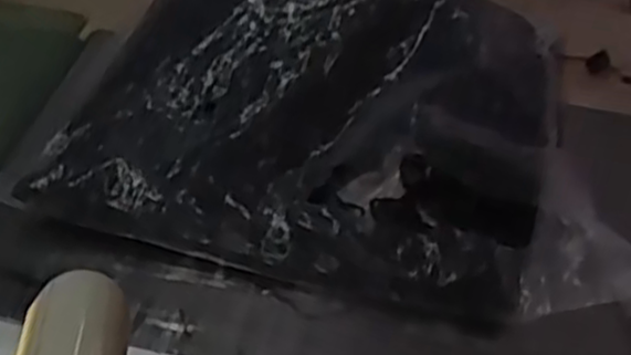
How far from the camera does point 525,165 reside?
45.6cm

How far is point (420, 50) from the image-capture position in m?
0.535

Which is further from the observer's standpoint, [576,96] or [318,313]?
[576,96]

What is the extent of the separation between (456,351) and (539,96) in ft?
0.598

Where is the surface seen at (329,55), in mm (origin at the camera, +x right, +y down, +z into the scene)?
(9, -74, 522)

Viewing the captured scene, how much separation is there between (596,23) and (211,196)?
380 mm

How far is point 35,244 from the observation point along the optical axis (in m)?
0.455

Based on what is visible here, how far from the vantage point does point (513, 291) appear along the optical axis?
1.410 feet

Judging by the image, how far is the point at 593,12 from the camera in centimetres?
69.1

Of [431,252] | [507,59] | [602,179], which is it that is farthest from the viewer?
[507,59]

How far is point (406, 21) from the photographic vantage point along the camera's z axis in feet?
1.813

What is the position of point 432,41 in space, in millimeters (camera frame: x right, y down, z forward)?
(75, -85, 540)

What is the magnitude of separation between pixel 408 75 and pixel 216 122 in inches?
4.82

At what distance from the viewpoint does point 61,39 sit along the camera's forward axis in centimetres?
58.8

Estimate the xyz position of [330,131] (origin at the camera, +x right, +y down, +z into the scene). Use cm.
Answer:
(0.9, -2.6, 49.2)

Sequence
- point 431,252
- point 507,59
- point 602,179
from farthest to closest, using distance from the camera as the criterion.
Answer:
point 507,59 > point 602,179 > point 431,252

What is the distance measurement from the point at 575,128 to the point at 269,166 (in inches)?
7.94

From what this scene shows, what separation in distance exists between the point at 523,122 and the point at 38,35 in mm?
331

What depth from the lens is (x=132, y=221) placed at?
17.70 inches

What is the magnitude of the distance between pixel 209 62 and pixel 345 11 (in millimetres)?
98

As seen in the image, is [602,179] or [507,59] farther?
[507,59]

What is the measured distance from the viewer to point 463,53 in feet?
1.683
